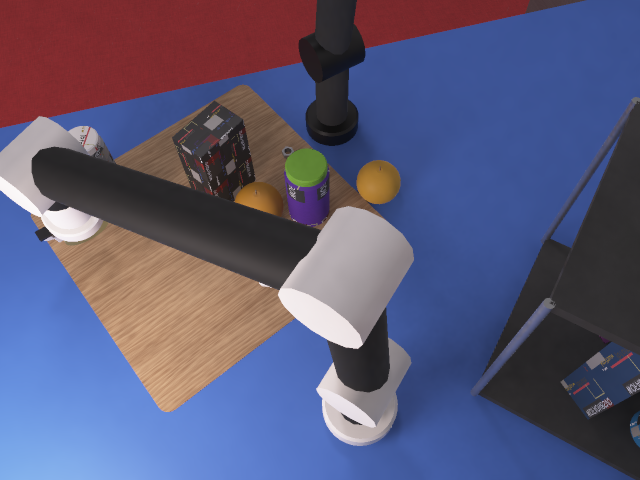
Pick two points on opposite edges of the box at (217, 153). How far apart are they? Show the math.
True size ~ 10.8 cm
Endpoints: (183, 167), (247, 142)
Size in pixels = sqrt((247 - 183)**2 + (167 - 142)**2) = 69 px
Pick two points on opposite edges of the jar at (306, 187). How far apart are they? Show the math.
True size ~ 6.4 cm
Endpoints: (286, 188), (328, 186)
Size in pixels = sqrt((328 - 286)**2 + (188 - 186)**2) = 42 px
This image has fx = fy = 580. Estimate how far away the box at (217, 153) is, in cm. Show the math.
Depth = focal length * true size / size in pixels = 580 * 10.8 / 69 = 90.8 cm
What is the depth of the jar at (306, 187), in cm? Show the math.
Depth = focal length * true size / size in pixels = 580 * 6.4 / 42 = 88.4 cm
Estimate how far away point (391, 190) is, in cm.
94.7
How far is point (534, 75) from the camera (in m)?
1.13
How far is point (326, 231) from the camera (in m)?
0.47
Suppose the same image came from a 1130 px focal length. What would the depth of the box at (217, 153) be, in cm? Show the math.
Depth = focal length * true size / size in pixels = 1130 * 10.8 / 69 = 176.9 cm
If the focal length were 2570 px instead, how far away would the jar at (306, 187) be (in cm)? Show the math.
Depth = focal length * true size / size in pixels = 2570 * 6.4 / 42 = 391.6 cm
